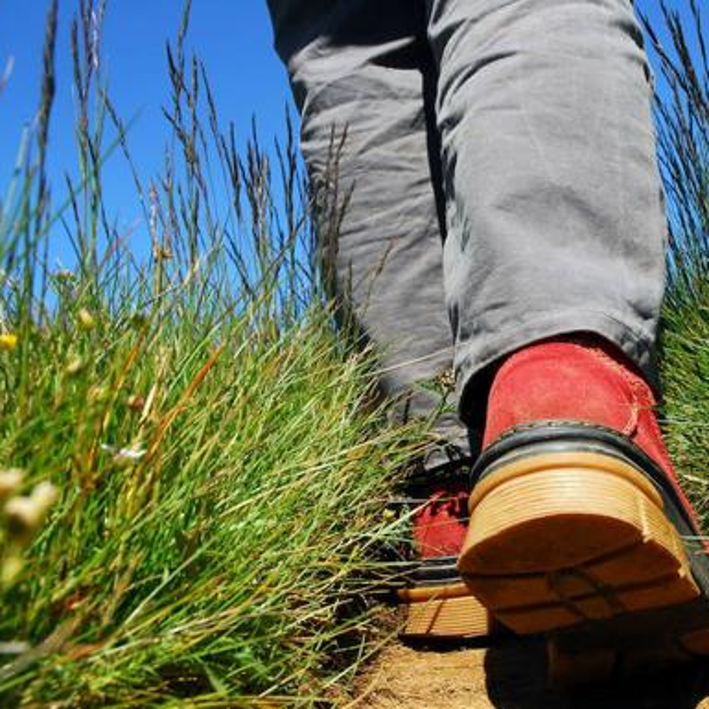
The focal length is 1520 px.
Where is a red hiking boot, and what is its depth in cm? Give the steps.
Location: (592, 522)
Opposite edges: (522, 352), (647, 665)
Size in pixels = √((647 − 522)² + (665 − 352)²) = 337 px
Physical size ≈ 15.2 cm
Depth = focal length × physical size ÷ size in pixels = 1520 × 15.2 ÷ 337 = 68.6 cm
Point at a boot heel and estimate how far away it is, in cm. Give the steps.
Location: (571, 544)
Opposite edges: (468, 533), (685, 553)
Size in pixels = √((685 − 468)² + (553 − 533)²) = 218 px
Physical size ≈ 9.5 cm
Depth = focal length × physical size ÷ size in pixels = 1520 × 9.5 ÷ 218 = 66.2 cm
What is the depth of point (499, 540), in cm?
65.1
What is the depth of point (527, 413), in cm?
69.9
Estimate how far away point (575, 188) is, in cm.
76.2
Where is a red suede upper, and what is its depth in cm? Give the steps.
Location: (579, 395)
Opposite edges: (499, 369), (656, 422)
Size in pixels = √((656 − 499)² + (422 − 369)²) = 166 px
Physical size ≈ 7.8 cm
Depth = focal length × physical size ÷ size in pixels = 1520 × 7.8 ÷ 166 = 71.4 cm
